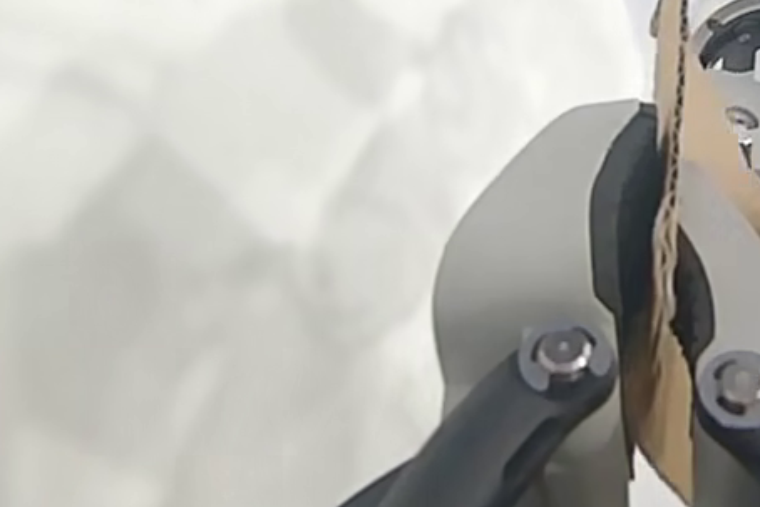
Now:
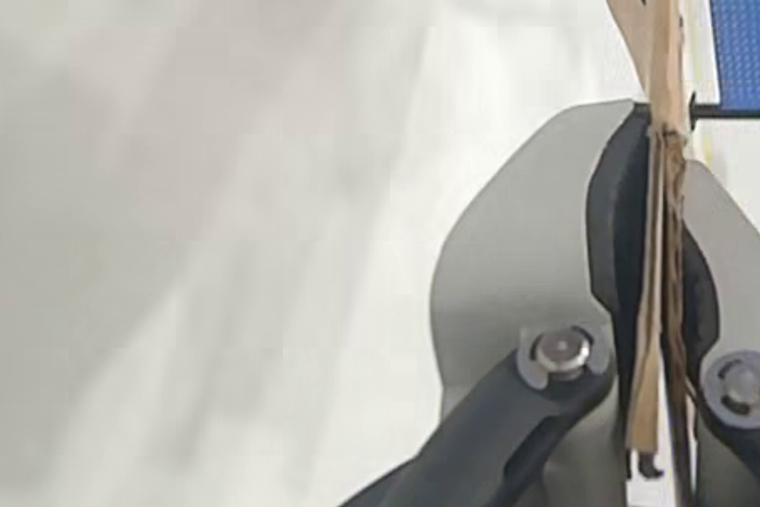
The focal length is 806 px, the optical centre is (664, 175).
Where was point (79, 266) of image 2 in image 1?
[8, 471]
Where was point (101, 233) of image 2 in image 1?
[24, 433]
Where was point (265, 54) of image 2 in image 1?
[174, 202]
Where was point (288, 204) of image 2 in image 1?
[234, 336]
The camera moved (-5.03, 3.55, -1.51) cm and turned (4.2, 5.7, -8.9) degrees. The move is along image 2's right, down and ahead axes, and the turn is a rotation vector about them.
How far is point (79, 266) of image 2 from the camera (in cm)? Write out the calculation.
In image 1: (8, 471)
Lens distortion: too large to triangulate
Estimated depth ≈ 17.4 cm
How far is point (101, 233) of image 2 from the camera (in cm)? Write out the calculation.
In image 1: (24, 433)
Lens distortion: too large to triangulate
Estimated depth ≈ 17.9 cm
